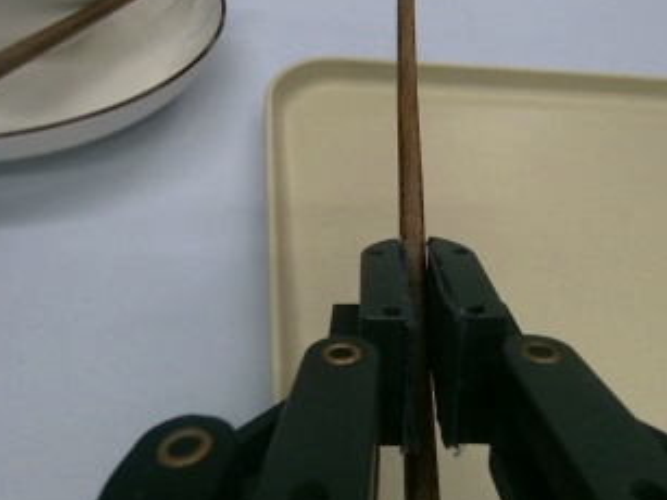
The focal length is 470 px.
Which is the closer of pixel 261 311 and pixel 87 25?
pixel 261 311

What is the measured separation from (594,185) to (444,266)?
0.516 ft

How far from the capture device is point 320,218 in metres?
0.178

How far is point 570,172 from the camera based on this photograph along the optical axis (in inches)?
8.34

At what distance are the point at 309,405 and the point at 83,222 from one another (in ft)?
0.462

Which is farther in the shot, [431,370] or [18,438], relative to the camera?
[18,438]

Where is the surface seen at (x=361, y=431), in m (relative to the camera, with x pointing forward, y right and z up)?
(0.056, 0.003, -0.022)

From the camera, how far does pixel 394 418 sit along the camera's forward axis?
0.077 m

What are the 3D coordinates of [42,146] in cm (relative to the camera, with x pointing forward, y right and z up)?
(15.7, -9.4, 3.3)

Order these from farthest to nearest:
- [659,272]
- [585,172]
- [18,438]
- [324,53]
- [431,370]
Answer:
[324,53], [585,172], [659,272], [18,438], [431,370]

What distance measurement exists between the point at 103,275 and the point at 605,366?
0.170 m

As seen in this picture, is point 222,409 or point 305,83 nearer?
point 222,409

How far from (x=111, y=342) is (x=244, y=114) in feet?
0.380

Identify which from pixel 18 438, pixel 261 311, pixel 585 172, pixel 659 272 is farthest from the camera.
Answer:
pixel 585 172

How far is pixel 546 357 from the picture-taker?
0.069 m

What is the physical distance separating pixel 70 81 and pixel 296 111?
95mm

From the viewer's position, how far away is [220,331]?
5.90 inches

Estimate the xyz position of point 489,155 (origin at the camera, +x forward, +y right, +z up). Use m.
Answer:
(0.212, 0.072, 0.043)

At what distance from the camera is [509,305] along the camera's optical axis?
6.44 inches

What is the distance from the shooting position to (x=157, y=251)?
0.544 ft

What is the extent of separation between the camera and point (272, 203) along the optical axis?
166 millimetres

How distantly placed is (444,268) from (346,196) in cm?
10.2

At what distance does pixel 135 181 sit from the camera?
0.602 ft
